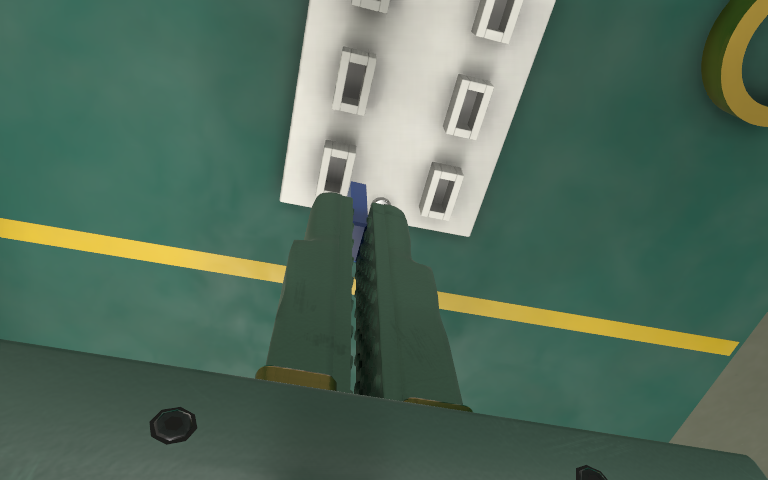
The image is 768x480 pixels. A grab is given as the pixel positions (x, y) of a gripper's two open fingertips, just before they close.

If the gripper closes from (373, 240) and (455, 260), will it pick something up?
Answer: No

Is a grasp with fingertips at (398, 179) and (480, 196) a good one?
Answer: Yes

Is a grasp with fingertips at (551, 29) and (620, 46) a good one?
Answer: No

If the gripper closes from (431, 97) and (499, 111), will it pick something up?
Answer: Yes

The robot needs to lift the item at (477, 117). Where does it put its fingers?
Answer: [[421, 94], [509, 114]]

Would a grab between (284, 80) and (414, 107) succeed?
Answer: Yes

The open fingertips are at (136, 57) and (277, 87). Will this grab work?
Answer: No

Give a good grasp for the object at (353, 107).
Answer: [[306, 67], [400, 90]]

